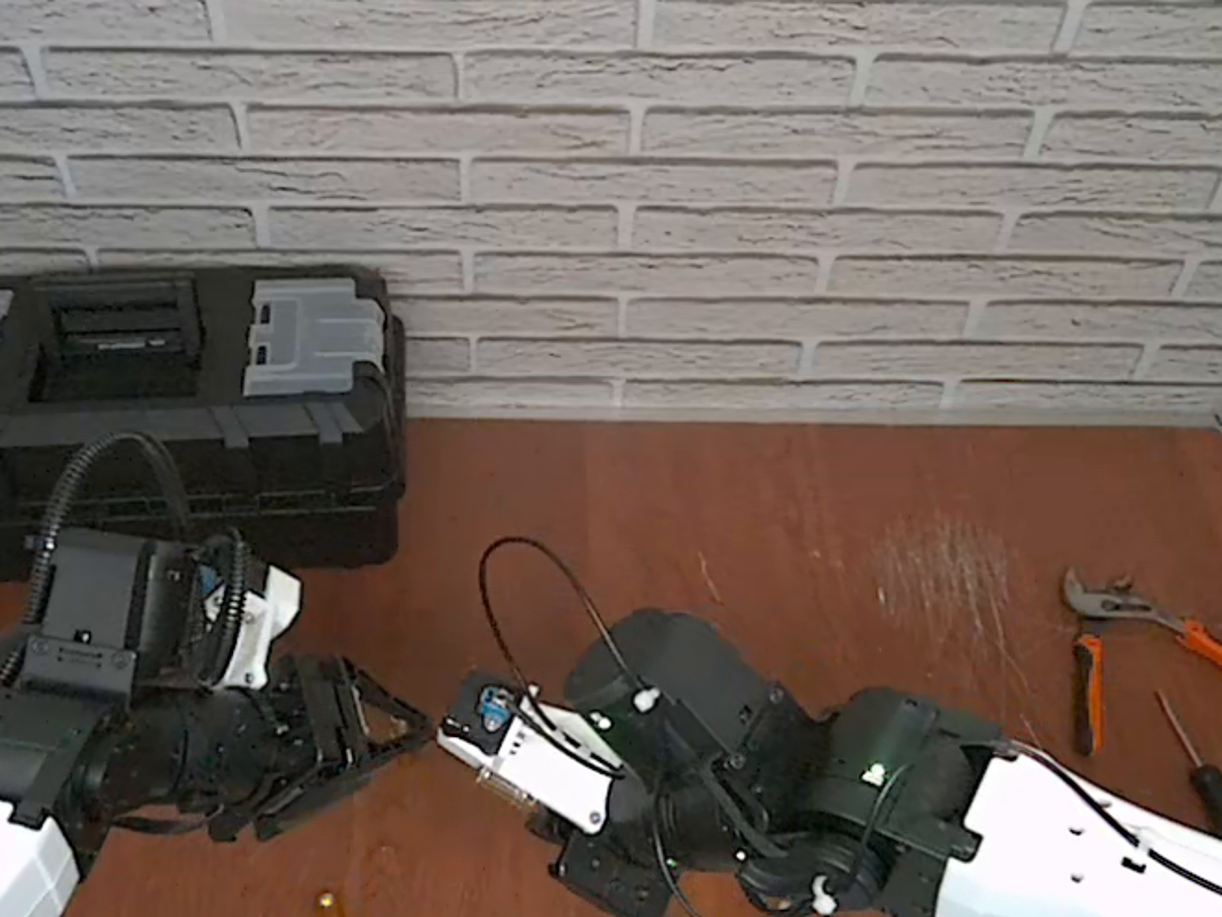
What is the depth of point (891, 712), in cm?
54.5
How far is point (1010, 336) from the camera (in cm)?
120.8
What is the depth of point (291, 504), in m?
1.021
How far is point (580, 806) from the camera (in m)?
0.640
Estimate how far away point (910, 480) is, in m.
1.187
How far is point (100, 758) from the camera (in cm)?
53.7
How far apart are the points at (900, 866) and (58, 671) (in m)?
0.363
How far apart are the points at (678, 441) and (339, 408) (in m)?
0.365
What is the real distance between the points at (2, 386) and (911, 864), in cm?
78.6
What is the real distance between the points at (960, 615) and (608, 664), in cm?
61.4
